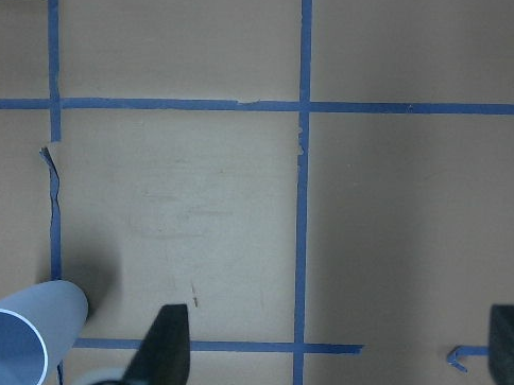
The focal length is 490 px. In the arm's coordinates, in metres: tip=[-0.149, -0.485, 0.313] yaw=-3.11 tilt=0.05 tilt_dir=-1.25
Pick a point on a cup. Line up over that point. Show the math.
Cup: pixel (14, 340)
Spot straight below the gripper: (315, 181)
Offset right in the picture ~ -0.275 m
Offset up in the picture ~ -0.137 m
Picture right, in the arm's axes = (cos(yaw), sin(yaw)) = (cos(-3.11), sin(-3.11)) = (-1.000, -0.032)
Picture up, in the arm's axes = (-sin(yaw), cos(yaw)) = (0.032, -1.000)
Move = offset right * picture right + offset up * picture up = -0.275 * (-1.000, -0.032) + (-0.137) * (0.032, -1.000) = (0.271, 0.146) m
New position = tip + move = (-0.149, -0.485) + (0.271, 0.146) = (0.122, -0.339) m
Length of the move = sqrt(0.271**2 + 0.146**2) = 0.308 m
Lined up before the move (within 0.02 m)? 0.308 >= 0.02, so no
